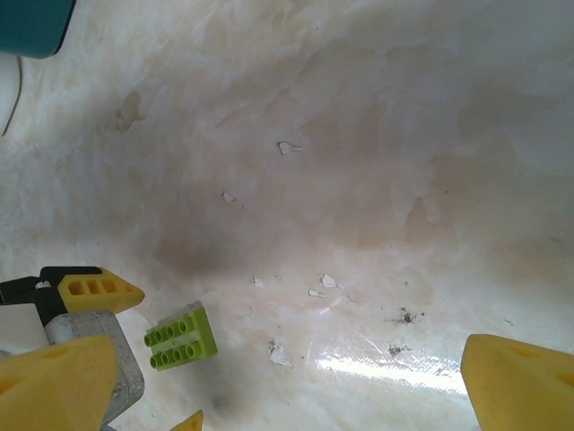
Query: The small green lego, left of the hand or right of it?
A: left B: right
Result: A
